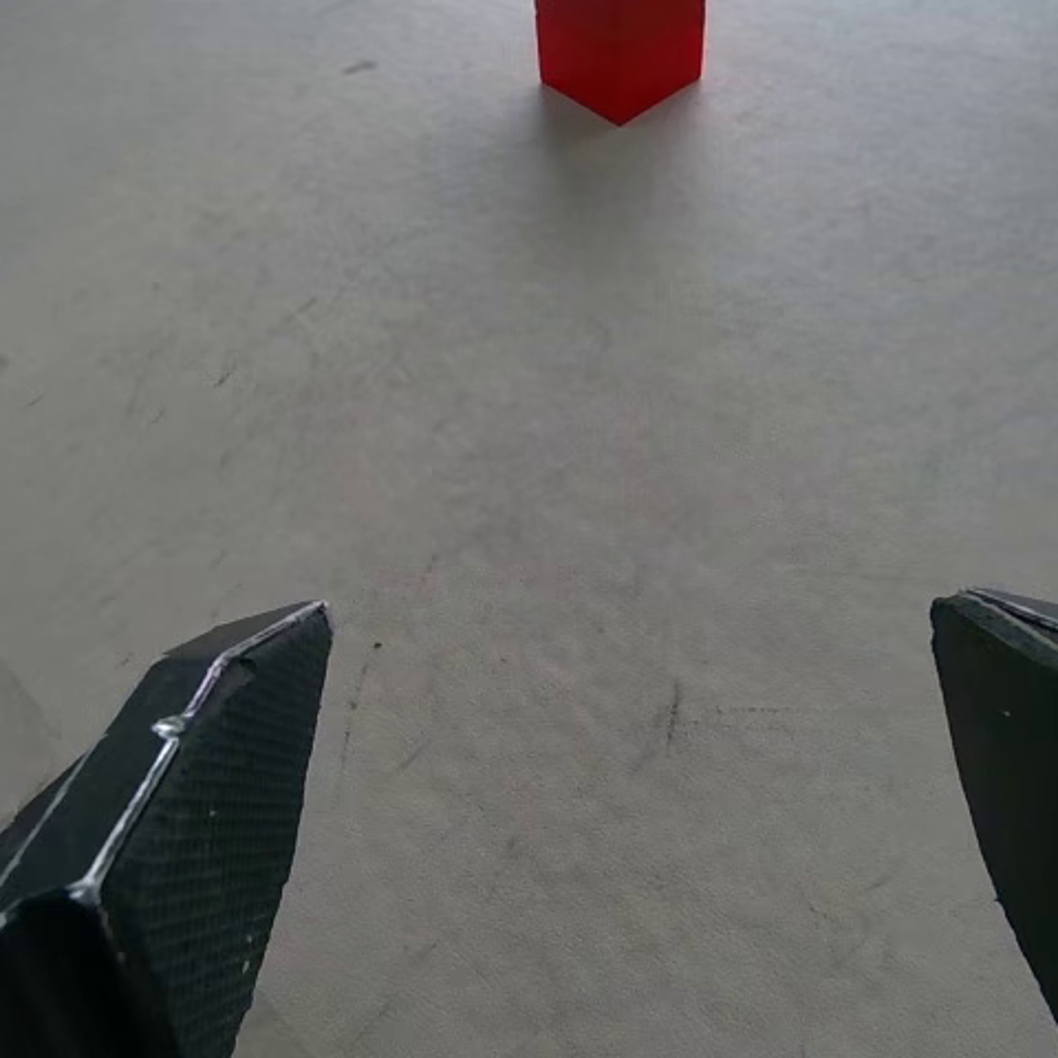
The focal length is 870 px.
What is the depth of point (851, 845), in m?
0.12
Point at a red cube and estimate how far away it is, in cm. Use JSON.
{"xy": [620, 51], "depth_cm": 21.2}
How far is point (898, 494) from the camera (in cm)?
15.6
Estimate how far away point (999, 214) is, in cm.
19.4
